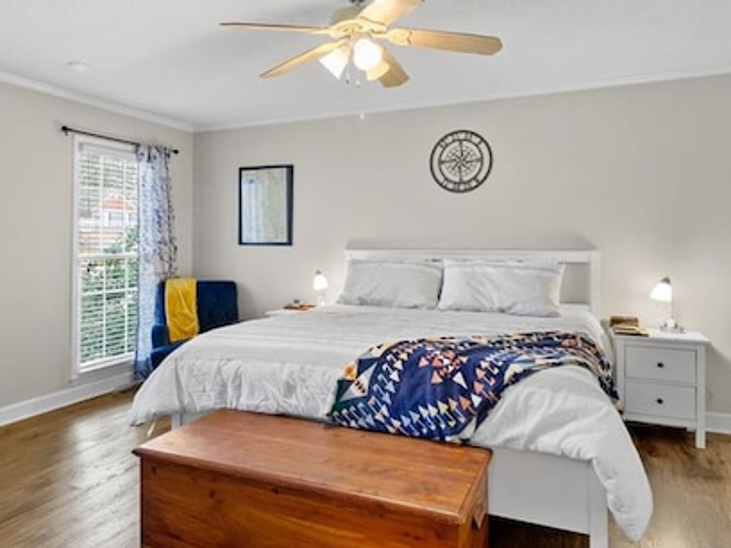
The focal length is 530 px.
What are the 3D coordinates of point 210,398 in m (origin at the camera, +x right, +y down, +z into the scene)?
(-0.75, 0.59, 2.52)

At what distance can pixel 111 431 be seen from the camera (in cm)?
349

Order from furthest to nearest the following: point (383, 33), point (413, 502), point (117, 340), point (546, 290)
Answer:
1. point (117, 340)
2. point (546, 290)
3. point (383, 33)
4. point (413, 502)

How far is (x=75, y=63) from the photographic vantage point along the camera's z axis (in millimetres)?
3256

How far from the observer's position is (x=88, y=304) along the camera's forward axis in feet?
13.8

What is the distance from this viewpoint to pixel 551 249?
4.00 meters

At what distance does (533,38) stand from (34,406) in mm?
4137

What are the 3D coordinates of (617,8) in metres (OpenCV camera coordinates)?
(1.22, -1.30, 2.57)

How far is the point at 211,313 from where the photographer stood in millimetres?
4788

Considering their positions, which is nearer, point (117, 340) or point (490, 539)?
point (490, 539)

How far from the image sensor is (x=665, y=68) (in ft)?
11.5

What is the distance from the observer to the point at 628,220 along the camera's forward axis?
3.81 metres

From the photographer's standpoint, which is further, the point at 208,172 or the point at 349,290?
the point at 208,172

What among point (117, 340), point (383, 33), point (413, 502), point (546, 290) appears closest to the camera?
point (413, 502)

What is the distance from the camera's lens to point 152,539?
2.03 m

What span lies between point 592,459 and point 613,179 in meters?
2.58

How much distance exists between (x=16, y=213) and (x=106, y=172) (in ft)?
2.83

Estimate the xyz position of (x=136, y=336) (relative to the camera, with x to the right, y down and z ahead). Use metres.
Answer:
(-2.02, 0.54, 4.59)

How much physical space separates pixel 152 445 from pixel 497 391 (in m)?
1.34

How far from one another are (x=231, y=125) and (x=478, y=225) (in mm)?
2569

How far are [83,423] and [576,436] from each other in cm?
322

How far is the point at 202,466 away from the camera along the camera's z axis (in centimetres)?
191

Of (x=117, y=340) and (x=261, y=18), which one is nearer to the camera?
(x=261, y=18)
